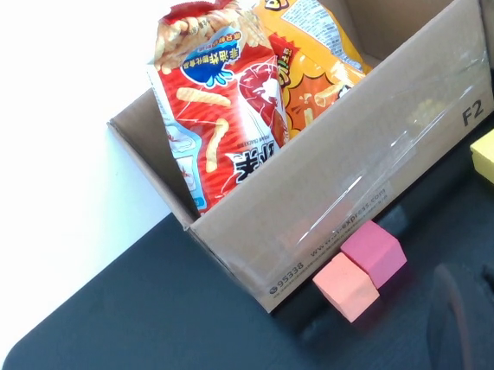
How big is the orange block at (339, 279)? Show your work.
Physical span ≈ 5.0 cm
Edges: (325, 265), (367, 307)
Span in pixels = sqrt((367 - 325)^2 + (307 - 265)^2) = 59 px
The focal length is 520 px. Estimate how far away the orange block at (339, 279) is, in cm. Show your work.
Distance = focal length * physical span / span in pixels = 520 * 5.0 / 59 = 44.1 cm
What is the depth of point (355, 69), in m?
0.505
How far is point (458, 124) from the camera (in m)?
0.518
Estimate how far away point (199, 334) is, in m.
0.515
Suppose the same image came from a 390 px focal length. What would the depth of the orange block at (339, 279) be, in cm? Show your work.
Distance = focal length * physical span / span in pixels = 390 * 5.0 / 59 = 33.1 cm
